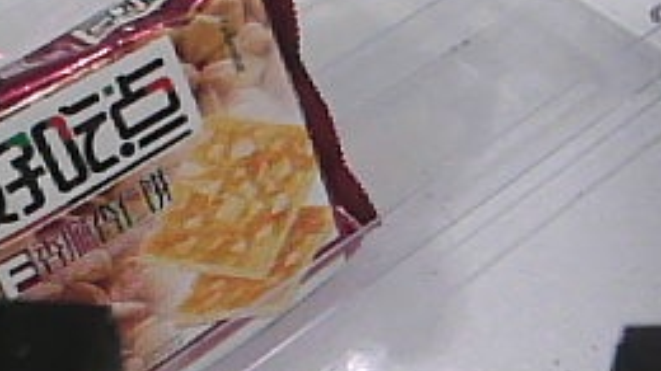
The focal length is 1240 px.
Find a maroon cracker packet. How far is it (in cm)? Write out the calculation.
Location: (148, 166)
Edges: (54, 39), (214, 340)
Size in pixels = √((214 - 54)² + (340 - 39)²) = 341 px
Real size ≈ 11.5 cm
Depth = focal length × real size / size in pixels = 1240 × 11.5 / 341 = 41.8 cm
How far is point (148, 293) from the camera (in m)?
0.397
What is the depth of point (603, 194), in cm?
48.8
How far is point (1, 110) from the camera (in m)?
0.356
